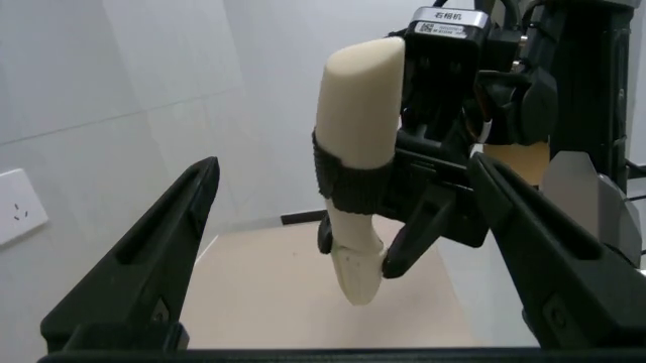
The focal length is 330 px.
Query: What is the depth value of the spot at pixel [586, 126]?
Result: Relative to the camera, the spot at pixel [586, 126] sits at a depth of 34.9 centimeters.
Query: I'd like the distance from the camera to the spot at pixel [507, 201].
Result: The distance from the camera to the spot at pixel [507, 201] is 10.1 centimeters.
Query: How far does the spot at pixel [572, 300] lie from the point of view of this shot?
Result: The camera sees the spot at pixel [572, 300] at a depth of 7.5 centimeters.
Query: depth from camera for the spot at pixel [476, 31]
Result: Relative to the camera, the spot at pixel [476, 31] sits at a depth of 21.1 centimeters.
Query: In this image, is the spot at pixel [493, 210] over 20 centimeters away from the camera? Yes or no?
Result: no
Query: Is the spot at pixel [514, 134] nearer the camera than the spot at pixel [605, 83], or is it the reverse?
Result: When the spot at pixel [514, 134] and the spot at pixel [605, 83] are compared by distance to the camera, the closer is the spot at pixel [514, 134].
